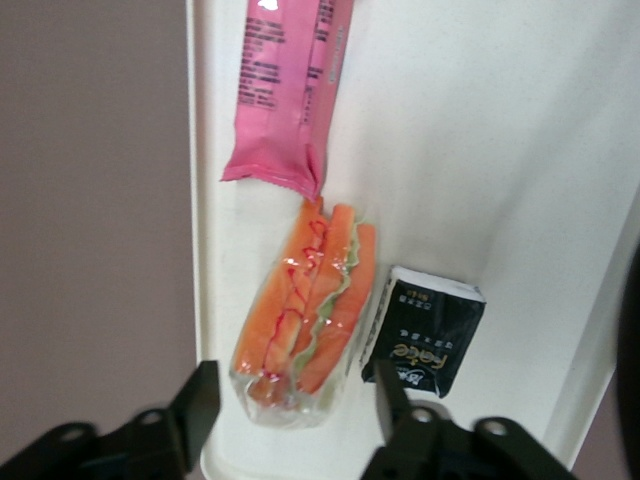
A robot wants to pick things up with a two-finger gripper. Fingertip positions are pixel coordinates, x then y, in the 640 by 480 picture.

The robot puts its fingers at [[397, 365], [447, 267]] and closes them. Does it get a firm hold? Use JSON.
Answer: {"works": true}

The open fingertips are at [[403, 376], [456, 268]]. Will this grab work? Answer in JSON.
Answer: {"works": true}

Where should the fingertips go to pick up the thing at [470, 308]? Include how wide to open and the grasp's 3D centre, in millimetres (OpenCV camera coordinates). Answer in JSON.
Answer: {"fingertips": [[407, 382], [436, 263]], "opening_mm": 88, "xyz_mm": [61, 55, 243]}

